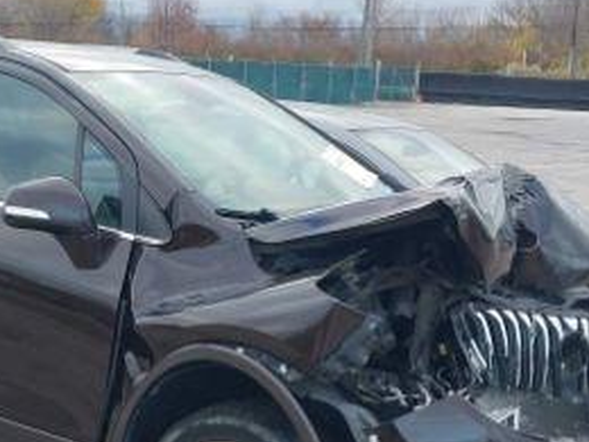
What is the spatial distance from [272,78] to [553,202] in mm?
43225

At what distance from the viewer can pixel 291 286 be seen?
11.8 ft

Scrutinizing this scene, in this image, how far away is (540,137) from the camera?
1257 inches

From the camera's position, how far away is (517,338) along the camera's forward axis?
12.6ft

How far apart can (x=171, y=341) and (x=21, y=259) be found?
667mm

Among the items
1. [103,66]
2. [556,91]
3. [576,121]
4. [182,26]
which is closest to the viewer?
[103,66]

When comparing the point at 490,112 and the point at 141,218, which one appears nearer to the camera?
the point at 141,218

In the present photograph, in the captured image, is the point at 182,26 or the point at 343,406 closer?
the point at 343,406

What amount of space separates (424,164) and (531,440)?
460cm

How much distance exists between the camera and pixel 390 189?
192 inches

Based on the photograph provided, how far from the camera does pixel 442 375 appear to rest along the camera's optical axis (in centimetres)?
373

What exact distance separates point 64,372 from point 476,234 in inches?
55.0

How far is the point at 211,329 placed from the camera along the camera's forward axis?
11.9 ft

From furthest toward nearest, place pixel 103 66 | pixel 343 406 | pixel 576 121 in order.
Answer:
1. pixel 576 121
2. pixel 103 66
3. pixel 343 406

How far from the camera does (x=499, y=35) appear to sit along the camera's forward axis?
219ft

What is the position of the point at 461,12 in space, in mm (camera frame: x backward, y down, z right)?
(-66320, -10780, 8527)

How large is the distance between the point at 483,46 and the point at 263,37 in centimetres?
1112

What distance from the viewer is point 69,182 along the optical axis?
3.88 metres

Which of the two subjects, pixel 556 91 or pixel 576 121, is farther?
pixel 556 91

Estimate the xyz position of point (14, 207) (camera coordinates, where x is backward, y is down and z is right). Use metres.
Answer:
(-3.80, -0.05, -0.89)

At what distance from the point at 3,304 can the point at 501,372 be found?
5.40 ft

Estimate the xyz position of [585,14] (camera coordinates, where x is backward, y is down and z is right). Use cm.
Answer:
(-7331, -1159, 1635)

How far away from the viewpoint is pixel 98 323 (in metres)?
3.86
